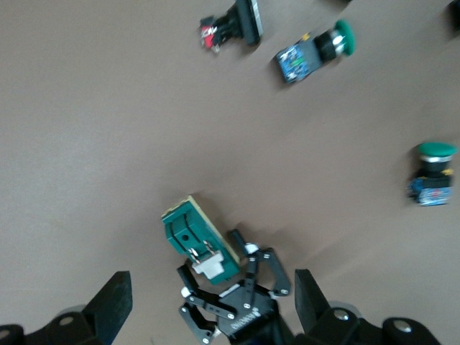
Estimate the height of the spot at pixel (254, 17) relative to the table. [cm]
Its height is 3.0 centimetres.

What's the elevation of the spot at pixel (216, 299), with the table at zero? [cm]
It's 5.3 centimetres up.

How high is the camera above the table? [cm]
It's 34.1 centimetres up.

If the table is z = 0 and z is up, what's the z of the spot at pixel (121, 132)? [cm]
It's 0.0 centimetres up.

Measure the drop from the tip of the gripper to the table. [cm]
I'd estimate 20.3 centimetres.

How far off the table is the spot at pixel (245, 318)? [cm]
It's 7.0 centimetres up.

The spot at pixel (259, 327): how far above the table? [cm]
It's 7.8 centimetres up.

